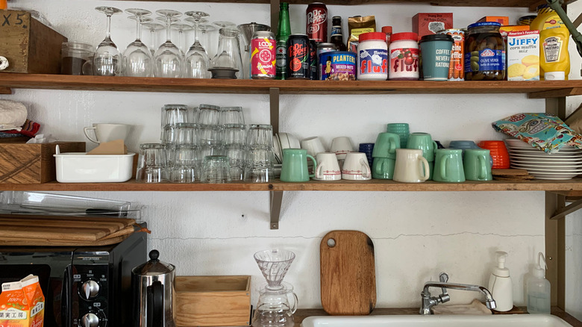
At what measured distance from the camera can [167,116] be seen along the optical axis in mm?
1637

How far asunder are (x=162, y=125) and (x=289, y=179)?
21.6 inches

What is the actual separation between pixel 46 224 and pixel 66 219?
0.29 ft

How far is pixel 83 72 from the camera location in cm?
154

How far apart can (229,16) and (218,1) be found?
0.24ft

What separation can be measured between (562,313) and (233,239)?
1.36 metres

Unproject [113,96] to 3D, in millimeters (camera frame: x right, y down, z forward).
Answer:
(-699, -262, 1735)

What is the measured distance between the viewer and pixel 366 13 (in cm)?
178

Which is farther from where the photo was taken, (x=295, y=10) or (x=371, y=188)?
(x=295, y=10)

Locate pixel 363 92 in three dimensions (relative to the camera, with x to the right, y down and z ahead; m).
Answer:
(0.29, -0.28, 1.75)

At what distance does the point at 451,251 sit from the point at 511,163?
1.41 ft

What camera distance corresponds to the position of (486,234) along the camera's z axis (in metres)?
1.85

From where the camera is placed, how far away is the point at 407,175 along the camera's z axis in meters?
1.50

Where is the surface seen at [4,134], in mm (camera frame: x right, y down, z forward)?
(-1000, -100, 1545)

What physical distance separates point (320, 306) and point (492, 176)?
0.84 m

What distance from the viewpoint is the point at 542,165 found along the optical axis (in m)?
1.59

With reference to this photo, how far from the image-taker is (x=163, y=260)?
5.87 feet

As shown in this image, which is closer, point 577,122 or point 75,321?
point 75,321

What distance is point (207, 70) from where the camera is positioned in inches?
62.4

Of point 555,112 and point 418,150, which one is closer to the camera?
point 418,150

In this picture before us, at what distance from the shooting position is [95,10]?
5.65ft
